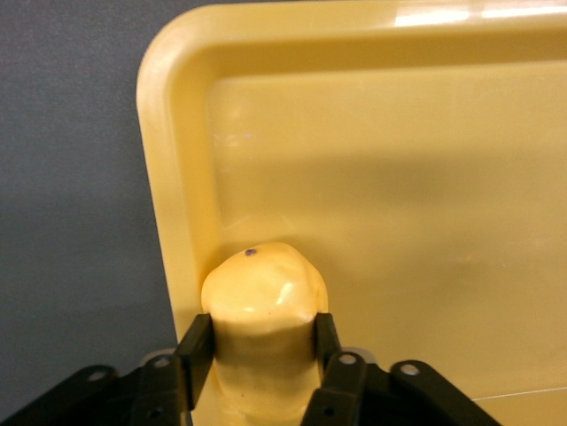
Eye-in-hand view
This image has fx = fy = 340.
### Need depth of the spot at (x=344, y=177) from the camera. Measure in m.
The spot at (x=344, y=177) sits about 0.183 m away.

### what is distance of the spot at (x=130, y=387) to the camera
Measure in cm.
Somewhere near 11.0 cm.

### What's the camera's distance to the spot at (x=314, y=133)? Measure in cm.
17.6 cm from the camera.

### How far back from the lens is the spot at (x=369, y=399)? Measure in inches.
The spot at (x=369, y=399) sits about 4.1 in away.

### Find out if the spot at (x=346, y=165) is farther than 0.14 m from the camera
yes

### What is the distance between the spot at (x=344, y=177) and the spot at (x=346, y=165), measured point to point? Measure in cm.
They're about 0.6 cm apart.

